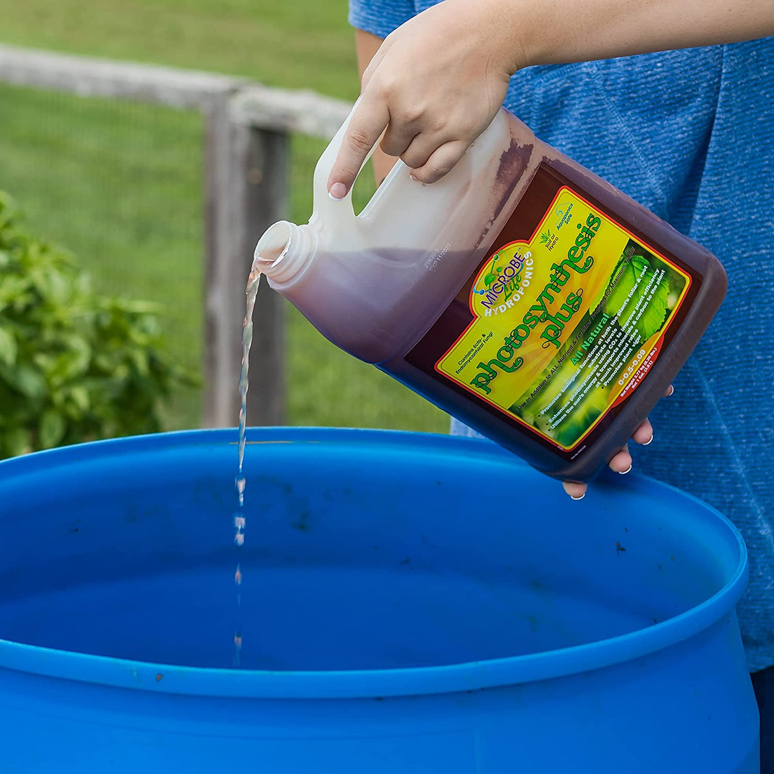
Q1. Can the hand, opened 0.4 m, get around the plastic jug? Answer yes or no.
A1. Yes

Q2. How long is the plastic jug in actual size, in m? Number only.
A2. 0.31

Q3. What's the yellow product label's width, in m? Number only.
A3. 0.16

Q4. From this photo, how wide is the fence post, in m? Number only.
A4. 0.13

